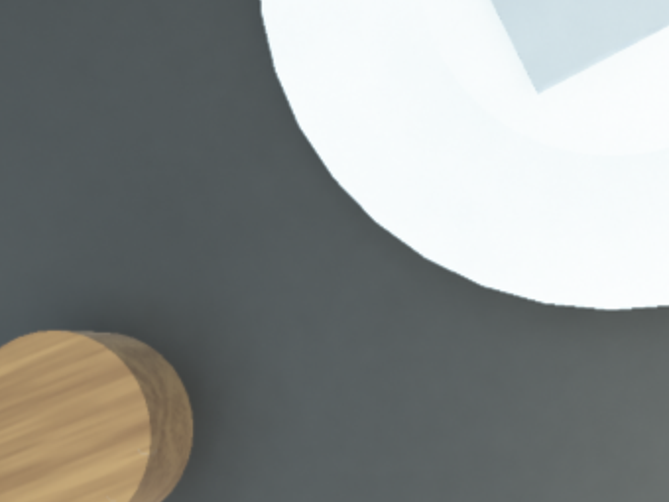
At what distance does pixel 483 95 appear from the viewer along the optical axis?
0.28 meters

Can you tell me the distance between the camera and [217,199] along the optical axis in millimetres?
299

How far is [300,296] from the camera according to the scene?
0.953 ft

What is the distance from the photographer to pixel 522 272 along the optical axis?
0.26m

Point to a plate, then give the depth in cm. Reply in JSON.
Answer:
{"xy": [664, 119], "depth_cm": 26.4}

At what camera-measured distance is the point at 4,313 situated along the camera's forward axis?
0.31 meters

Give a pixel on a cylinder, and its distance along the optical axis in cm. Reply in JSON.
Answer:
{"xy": [71, 434], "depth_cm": 27.7}

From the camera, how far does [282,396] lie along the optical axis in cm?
28.9

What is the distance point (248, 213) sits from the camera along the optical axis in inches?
11.68
